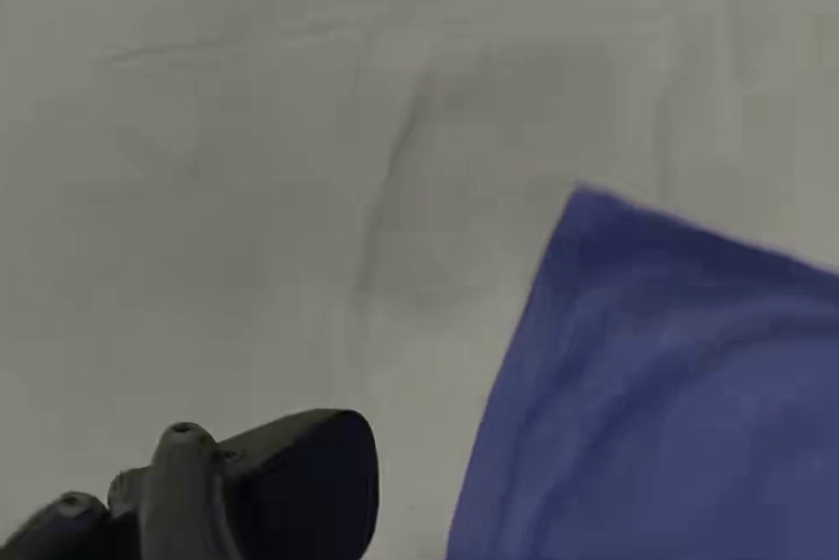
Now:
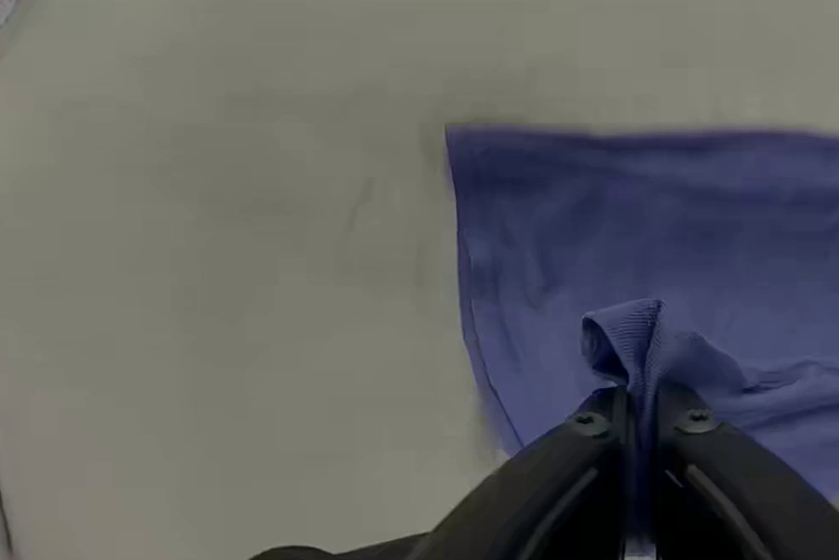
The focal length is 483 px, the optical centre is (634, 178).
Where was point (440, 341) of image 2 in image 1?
hidden
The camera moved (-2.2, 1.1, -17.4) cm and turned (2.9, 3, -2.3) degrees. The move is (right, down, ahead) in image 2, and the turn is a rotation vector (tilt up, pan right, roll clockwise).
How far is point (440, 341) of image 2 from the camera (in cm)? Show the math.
In image 1: hidden, so can't triangulate
Depth ≈ 28.8 cm
